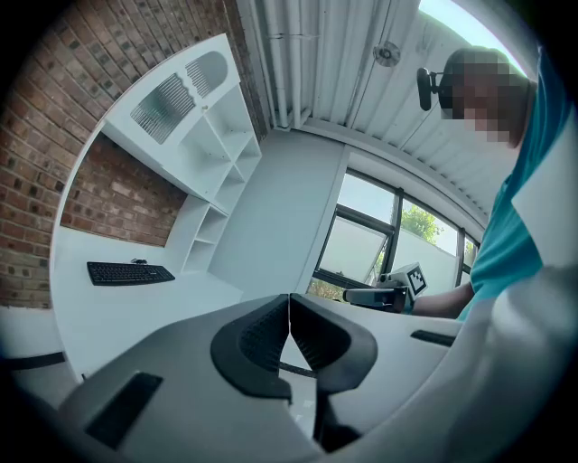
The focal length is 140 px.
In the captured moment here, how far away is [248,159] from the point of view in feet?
3.81

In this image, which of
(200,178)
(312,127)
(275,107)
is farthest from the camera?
(312,127)

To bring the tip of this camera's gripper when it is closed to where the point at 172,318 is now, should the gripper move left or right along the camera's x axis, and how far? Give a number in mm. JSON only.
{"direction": "left", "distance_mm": 447}

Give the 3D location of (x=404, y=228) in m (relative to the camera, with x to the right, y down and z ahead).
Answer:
(1.635, -0.034, 1.578)

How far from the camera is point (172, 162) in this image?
24.23 inches

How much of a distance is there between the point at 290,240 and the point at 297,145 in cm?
121.1

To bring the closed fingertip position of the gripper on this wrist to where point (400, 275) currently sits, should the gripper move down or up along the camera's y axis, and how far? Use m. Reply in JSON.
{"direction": "down", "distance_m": 0.045}

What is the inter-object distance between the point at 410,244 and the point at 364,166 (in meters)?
1.27

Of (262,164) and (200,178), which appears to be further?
(262,164)

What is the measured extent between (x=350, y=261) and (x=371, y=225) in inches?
21.24

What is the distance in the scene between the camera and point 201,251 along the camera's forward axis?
1.01m

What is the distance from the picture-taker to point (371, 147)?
1394mm

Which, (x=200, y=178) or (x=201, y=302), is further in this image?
(x=200, y=178)

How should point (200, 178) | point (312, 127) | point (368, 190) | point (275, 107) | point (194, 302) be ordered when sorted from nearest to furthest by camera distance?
point (194, 302)
point (200, 178)
point (275, 107)
point (312, 127)
point (368, 190)

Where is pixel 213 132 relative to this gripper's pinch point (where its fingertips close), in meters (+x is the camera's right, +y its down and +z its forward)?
(-0.409, -0.585, 0.478)

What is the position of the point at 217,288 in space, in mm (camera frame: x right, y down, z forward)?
(-489, 397, 842)

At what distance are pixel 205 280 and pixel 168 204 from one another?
1.956ft

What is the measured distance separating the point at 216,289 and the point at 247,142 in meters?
1.08

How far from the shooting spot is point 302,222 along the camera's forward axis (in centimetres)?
137.0

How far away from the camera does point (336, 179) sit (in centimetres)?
145.2

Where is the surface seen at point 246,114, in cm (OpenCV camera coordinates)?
(-28.7, -80.1, 74.7)

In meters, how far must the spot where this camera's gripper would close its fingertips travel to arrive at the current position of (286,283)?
1.24

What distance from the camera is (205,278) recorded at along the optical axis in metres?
0.89

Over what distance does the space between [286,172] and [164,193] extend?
1.20 meters

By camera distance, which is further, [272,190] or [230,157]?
[272,190]

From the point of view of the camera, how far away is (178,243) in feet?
2.49

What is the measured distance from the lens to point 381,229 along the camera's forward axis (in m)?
1.57
